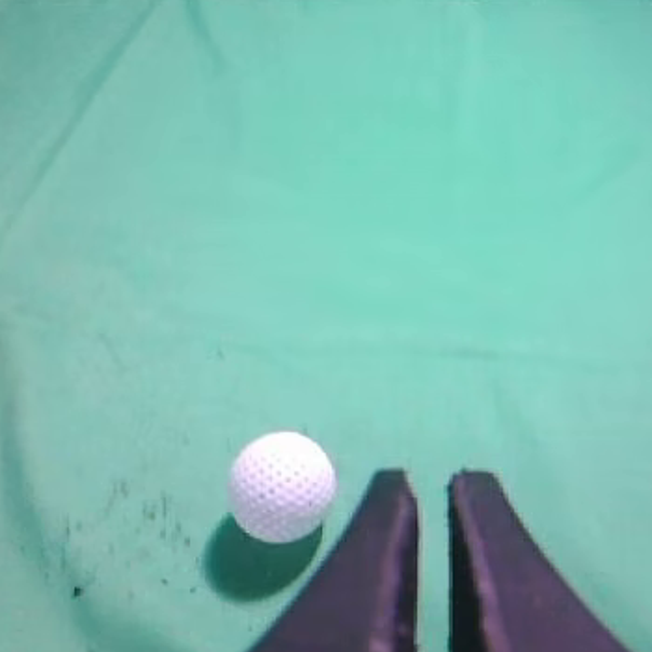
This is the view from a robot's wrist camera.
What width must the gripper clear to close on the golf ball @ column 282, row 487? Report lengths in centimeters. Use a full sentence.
The span of the golf ball @ column 282, row 487 from edge to edge is 3.8 cm.
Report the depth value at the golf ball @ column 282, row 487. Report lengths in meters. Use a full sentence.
The estimated depth of the golf ball @ column 282, row 487 from the camera is 0.326 m.
